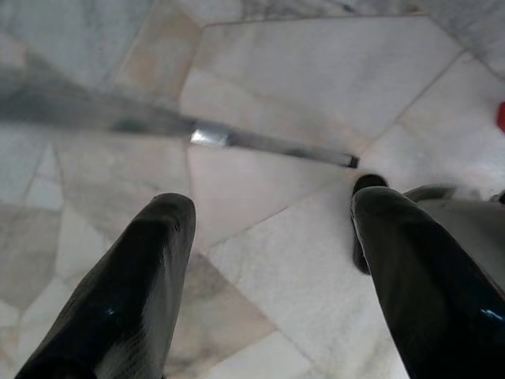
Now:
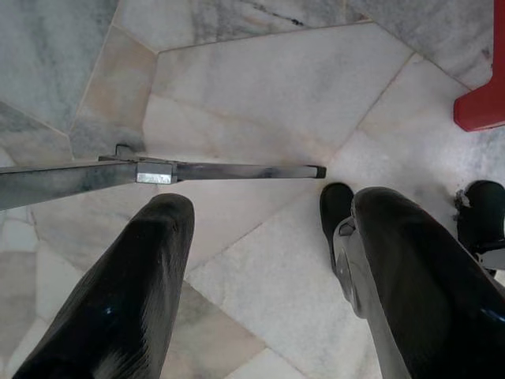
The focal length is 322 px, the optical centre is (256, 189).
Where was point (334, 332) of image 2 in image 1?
[346, 323]
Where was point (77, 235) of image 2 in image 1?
[103, 199]
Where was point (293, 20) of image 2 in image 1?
[344, 6]
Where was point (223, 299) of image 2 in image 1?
[239, 278]
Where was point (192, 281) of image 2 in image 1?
[211, 257]
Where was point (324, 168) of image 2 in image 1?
[357, 158]
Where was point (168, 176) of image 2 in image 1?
[223, 138]
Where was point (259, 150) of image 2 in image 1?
[293, 134]
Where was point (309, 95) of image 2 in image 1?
[351, 84]
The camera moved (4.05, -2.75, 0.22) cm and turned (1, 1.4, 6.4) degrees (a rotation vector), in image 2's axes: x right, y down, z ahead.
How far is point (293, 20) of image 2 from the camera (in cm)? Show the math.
Same point in image 1: (344, 6)
Lens distortion: small
Corrected for the turn = (344, 6) rotated by (-1, -1.4, -6.4) degrees = (315, 6)
Parallax in x = 315 - 293 = 22 px
Pixels from centre = 315 - 256 = 59 px
Depth = (focal length * move right - pixels from centre * move ahead) / parallax = (322 * 4.05 - 59 * 0.22) / 22 = (1304.1 - 12.98) / 22 = 1291.12 / 22 = 58.7 cm
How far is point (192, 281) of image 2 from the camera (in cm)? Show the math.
Same point in image 1: (211, 257)
Lens distortion: small
Corrected for the turn = (211, 257) rotated by (-1, -1.4, -6.4) degrees = (211, 268)
Parallax in x = 211 - 192 = 19 px
Pixels from centre = 211 - 256 = -45 px
Depth = (focal length * move right - pixels from centre * move ahead) / parallax = (322 * 4.05 - (-45) * 0.22) / 19 = (1304.1 - (-9.9)) / 19 = 1314 / 19 = 69.2 cm
